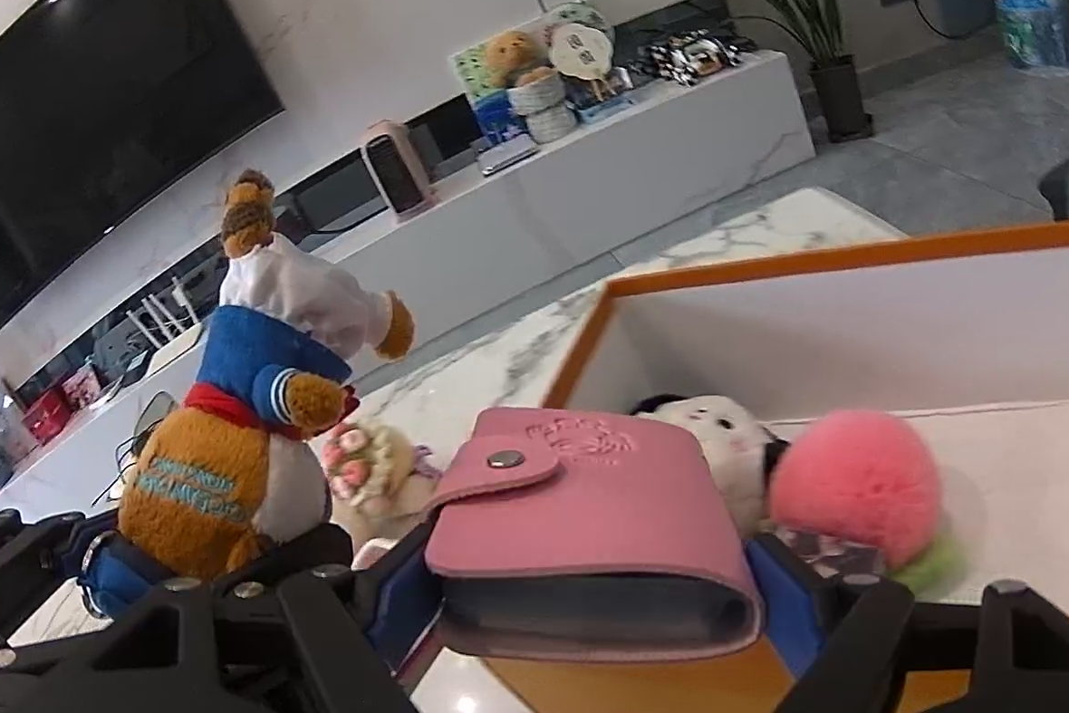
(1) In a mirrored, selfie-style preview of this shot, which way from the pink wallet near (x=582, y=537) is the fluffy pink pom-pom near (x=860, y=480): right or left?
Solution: left
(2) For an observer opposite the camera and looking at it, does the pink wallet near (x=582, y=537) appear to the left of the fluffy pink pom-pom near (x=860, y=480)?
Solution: no
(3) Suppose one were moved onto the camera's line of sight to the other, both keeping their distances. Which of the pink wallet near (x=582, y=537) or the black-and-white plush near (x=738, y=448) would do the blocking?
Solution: the pink wallet
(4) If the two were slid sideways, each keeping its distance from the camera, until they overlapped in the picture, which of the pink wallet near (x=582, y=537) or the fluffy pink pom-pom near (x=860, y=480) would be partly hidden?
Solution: the fluffy pink pom-pom
